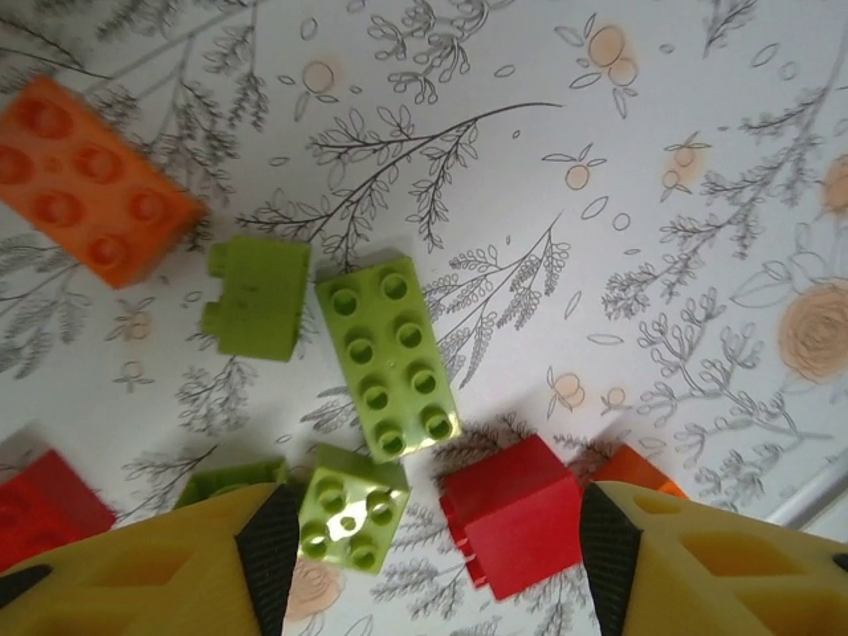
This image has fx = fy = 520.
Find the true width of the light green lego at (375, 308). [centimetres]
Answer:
Around 3.0 centimetres
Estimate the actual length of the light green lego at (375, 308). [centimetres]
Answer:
Around 6.1 centimetres
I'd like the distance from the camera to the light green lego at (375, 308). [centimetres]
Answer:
Around 16.1 centimetres
